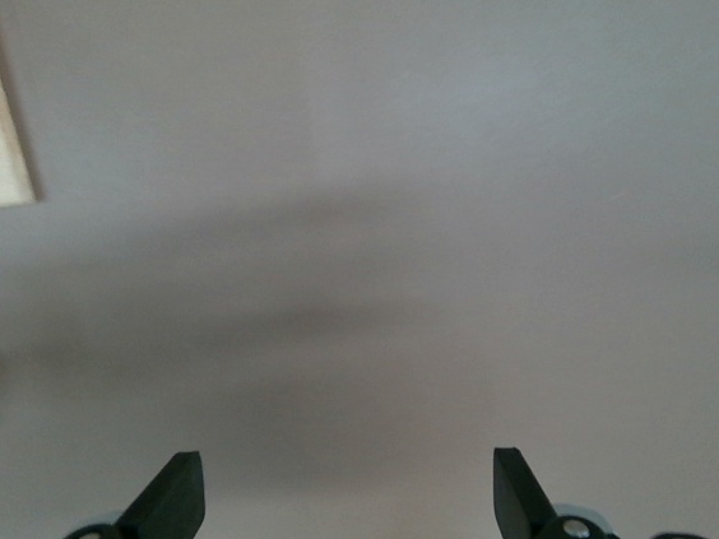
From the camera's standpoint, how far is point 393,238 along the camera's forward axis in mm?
466

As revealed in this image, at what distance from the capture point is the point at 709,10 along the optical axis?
0.397 meters

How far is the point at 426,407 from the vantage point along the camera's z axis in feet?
1.644

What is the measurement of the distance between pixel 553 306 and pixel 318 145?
269mm

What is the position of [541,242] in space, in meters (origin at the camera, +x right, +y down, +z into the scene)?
(0.170, -0.025, 0.453)

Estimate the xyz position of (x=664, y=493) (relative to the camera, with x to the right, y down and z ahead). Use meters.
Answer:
(0.322, 0.237, 0.497)

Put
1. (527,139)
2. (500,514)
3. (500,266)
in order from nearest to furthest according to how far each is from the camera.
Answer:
(500,514) → (527,139) → (500,266)

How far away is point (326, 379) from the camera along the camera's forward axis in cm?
50.5

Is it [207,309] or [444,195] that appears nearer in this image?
[444,195]

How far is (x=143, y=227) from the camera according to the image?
0.487 m

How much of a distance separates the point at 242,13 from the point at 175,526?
1.392ft

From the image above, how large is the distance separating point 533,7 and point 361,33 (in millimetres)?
147

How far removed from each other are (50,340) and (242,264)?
0.746ft

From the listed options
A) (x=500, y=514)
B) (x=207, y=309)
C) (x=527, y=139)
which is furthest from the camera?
(x=207, y=309)

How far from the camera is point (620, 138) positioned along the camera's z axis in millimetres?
426

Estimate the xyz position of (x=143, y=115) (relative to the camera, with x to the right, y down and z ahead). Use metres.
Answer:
(-0.198, -0.142, 0.463)

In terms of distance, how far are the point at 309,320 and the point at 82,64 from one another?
0.312 metres

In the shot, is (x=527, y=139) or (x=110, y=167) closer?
(x=527, y=139)

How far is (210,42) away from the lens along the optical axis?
44.3cm

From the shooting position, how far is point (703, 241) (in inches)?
17.24

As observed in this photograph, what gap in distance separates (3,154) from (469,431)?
1.711 feet

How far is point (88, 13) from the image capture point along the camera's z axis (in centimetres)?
44.7
